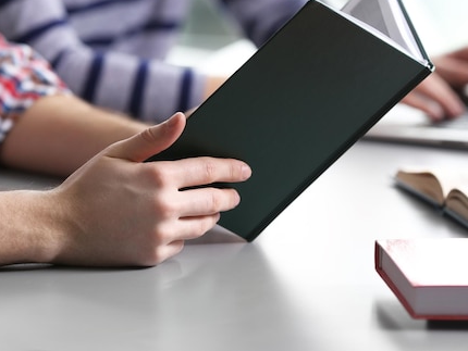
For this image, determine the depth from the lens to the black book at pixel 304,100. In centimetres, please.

117.0

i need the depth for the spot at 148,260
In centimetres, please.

121.6

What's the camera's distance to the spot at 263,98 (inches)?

46.2

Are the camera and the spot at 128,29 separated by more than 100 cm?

Yes.

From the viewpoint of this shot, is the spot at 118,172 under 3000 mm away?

Yes.

